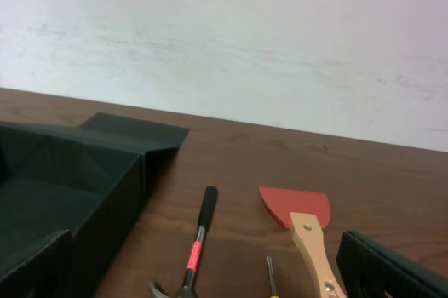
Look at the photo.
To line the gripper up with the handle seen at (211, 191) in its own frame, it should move 8 millimeters right and 141 millimeters down.
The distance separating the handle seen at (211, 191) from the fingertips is 295 millimeters.
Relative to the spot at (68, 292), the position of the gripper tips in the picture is higher.
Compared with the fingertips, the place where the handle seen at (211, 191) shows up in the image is higher.
